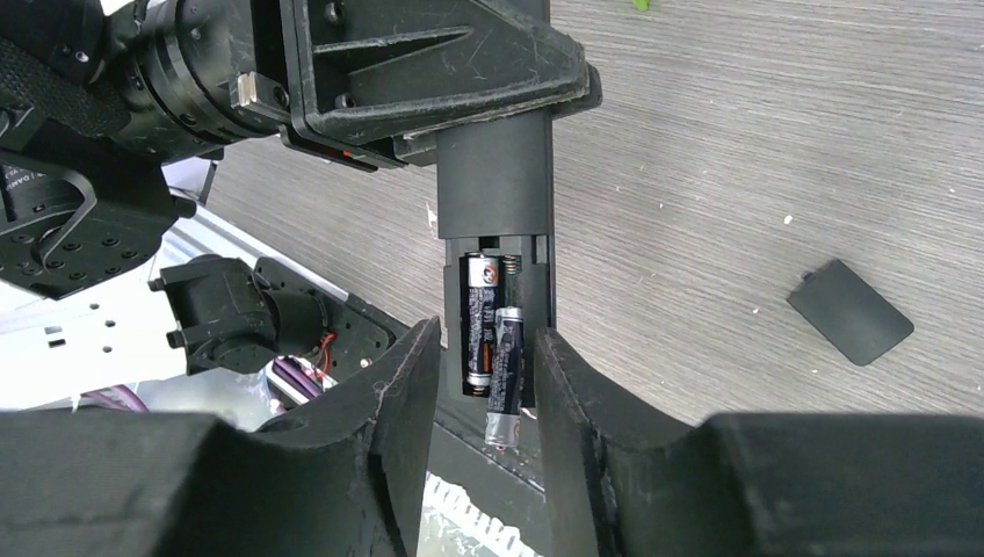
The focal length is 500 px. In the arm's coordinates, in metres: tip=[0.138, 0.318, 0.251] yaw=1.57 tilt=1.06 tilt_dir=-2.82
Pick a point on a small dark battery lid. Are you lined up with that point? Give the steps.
Small dark battery lid: at (841, 306)
Spot straight below the gripper: (499, 336)
Error right in the image ≈ 0.111 m
Error up in the image ≈ 0.015 m
Image right, in the arm's axes = (cos(yaw), sin(yaw)) = (cos(1.57), sin(1.57)) = (0.001, 1.000)
Image up, in the arm's axes = (-sin(yaw), cos(yaw)) = (-1.000, 0.001)
Move = error right × image right + error up × image up = 0.111 × (0.001, 1.000) + 0.015 × (-1.000, 0.001) = (-0.015, 0.111) m
New position = tip + move = (0.138, 0.318) + (-0.015, 0.111) = (0.123, 0.429) m
Distance to move = √((-0.015)² + 0.111²) = 0.112 m
Lined up (within 0.02 m)? 0.112 ≥ 0.02, so no
